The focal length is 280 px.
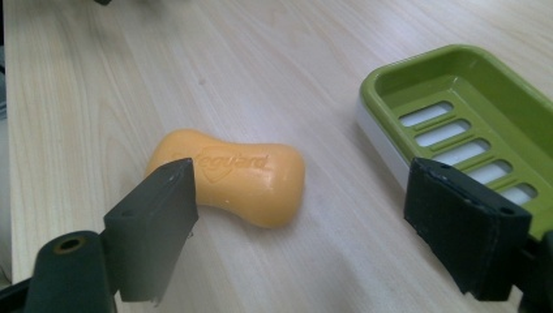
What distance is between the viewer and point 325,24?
0.27 meters

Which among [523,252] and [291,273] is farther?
[291,273]

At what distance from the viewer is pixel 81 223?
0.566 feet

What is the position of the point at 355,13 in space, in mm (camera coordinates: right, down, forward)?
(78, -139, 276)

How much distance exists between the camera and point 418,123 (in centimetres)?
19.4

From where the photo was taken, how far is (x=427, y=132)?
0.19 metres

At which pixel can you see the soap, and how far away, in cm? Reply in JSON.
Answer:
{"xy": [228, 176], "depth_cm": 15.8}

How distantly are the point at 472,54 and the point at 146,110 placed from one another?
0.772ft

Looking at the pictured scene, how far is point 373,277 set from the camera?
0.491 feet

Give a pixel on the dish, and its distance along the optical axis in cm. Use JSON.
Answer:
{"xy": [470, 111], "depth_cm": 19.2}

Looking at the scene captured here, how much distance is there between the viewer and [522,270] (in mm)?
63

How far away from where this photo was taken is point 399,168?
0.15m

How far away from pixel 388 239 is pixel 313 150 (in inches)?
2.83

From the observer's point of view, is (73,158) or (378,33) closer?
(73,158)

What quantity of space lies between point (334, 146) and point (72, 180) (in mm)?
179

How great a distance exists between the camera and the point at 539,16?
26.3 centimetres

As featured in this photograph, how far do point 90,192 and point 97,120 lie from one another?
64 mm

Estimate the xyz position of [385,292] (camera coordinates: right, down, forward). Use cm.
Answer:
(5.6, 7.1, 14.5)

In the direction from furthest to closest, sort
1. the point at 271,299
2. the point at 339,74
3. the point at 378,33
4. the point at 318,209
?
the point at 378,33, the point at 339,74, the point at 318,209, the point at 271,299
